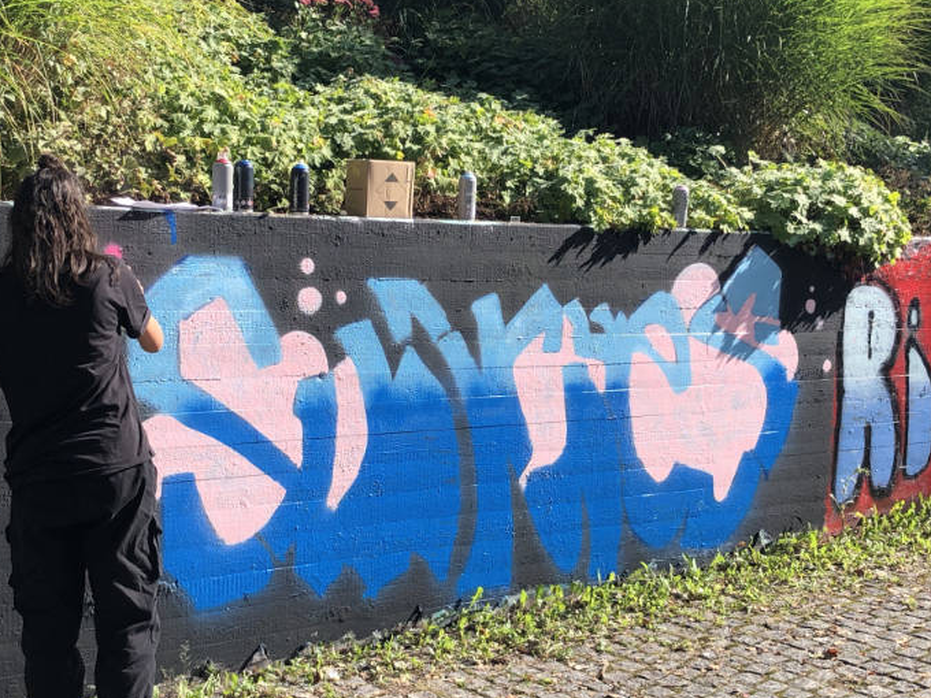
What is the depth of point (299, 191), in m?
4.785
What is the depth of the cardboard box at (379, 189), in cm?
498.4
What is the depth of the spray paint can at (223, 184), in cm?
455.1
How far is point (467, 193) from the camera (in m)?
5.305
